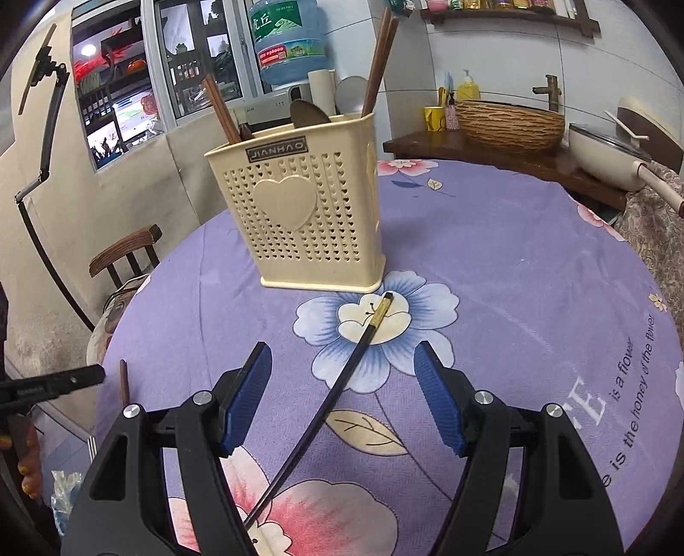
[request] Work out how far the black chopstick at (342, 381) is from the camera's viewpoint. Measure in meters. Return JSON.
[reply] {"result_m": 0.178}
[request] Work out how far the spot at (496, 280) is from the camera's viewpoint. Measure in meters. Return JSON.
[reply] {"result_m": 0.224}
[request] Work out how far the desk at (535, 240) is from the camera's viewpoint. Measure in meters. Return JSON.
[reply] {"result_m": 0.257}
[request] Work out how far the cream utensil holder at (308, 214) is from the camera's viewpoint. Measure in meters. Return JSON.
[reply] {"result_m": 0.207}
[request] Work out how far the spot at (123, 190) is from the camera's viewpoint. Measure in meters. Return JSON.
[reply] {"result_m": 0.661}
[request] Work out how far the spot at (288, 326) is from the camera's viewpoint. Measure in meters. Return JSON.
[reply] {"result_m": 0.231}
